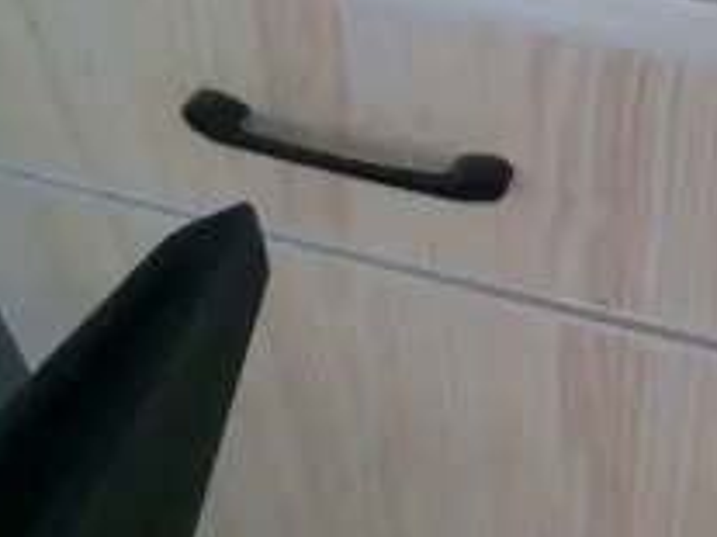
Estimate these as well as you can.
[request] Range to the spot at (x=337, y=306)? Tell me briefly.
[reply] Around 20 inches.
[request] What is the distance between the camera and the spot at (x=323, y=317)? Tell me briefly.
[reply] Looks like 21 inches.
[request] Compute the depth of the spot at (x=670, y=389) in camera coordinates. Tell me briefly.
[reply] Estimated at 18 inches.
